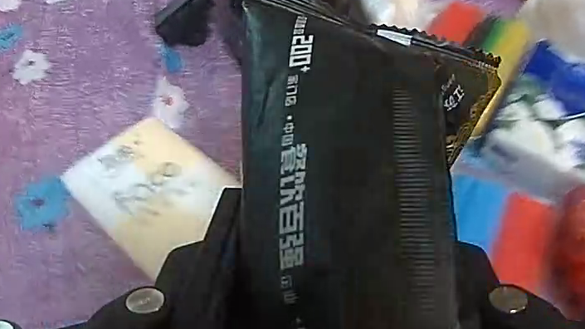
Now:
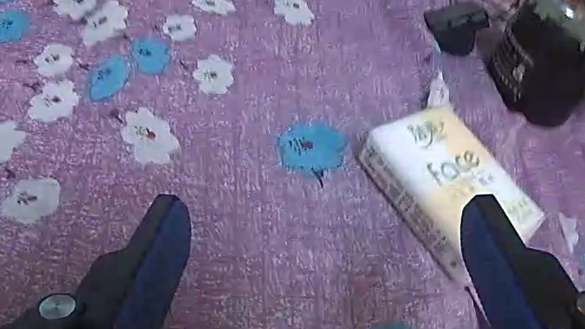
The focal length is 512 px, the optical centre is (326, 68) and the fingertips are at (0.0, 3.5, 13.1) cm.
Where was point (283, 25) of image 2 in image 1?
[19, 88]
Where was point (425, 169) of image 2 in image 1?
[110, 200]
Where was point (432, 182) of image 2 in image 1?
[117, 211]
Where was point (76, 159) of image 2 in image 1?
out of view
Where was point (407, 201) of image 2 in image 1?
[107, 235]
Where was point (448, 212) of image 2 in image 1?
[128, 240]
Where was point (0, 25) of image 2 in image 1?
out of view
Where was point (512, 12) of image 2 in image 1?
out of view
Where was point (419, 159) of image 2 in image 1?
[105, 191]
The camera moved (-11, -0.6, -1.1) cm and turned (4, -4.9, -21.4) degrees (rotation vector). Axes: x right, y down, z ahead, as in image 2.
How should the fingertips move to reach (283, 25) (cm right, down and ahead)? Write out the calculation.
Same point in image 1: (19, 88)
Lens distortion: too large to triangulate
Depth ≈ 25.1 cm
Right of the camera = (x - centre x) · depth / focal length = (283 - 326) · 25.1 / 512 = -2.1 cm
Down from the camera = (y - centre y) · depth / focal length = (25 - 68) · 25.1 / 512 = -2.1 cm
Offset = (right, down, depth) - fingertips = (-2.1, -2.1, 25.1) - (0.0, 3.5, 13.1) = (-2.1, -5.6, 12.0) cm
Is that point where the fingertips would close? no
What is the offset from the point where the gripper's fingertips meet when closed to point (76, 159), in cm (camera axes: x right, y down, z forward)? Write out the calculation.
Same point in image 1: out of view, so can't triangulate
Depth ≈ 16.6 cm
Right of the camera ≈ -8.9 cm
Down from the camera ≈ 3.2 cm
Offset = (right, down, depth) - fingertips = (-8.9, 3.2, 16.6) - (0.0, 3.5, 13.1) = (-8.9, -0.3, 3.5) cm
Is that point where the fingertips would close? no
